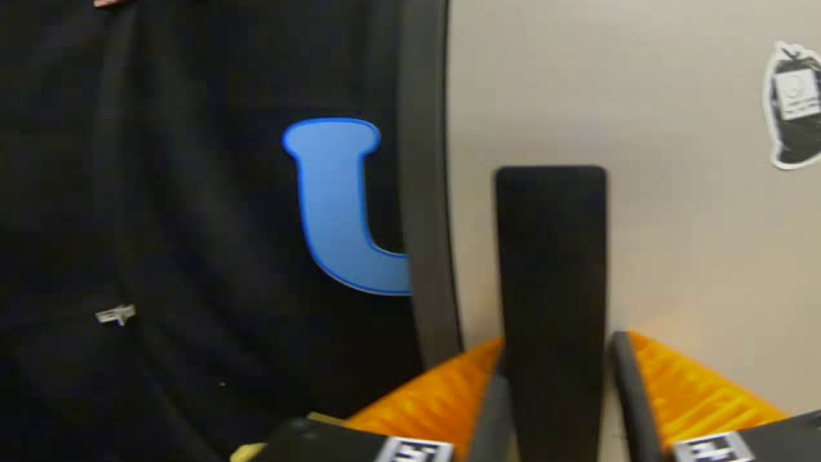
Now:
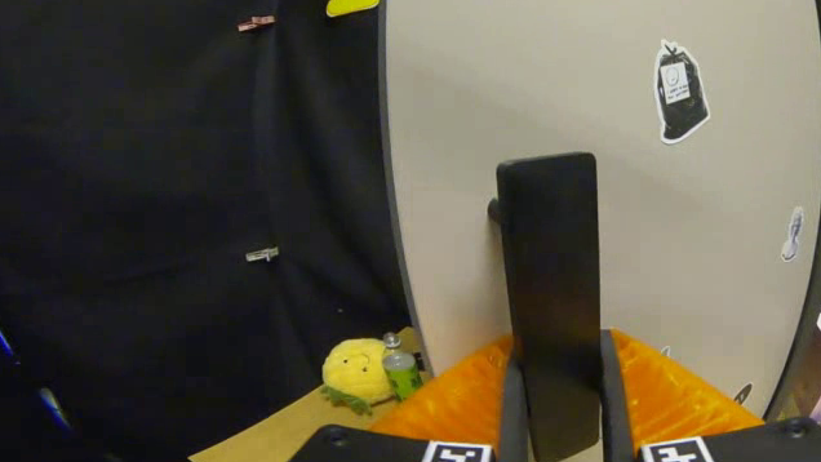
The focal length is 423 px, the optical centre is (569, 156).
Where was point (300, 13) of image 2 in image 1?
out of view
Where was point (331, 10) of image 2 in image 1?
out of view
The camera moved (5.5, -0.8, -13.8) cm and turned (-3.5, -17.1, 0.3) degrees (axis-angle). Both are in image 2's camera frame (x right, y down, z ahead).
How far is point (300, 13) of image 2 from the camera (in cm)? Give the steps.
In image 1: out of view, so can't triangulate
Estimated depth: about 61.7 cm
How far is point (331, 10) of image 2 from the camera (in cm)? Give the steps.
In image 1: out of view, so can't triangulate
Estimated depth: about 60.9 cm
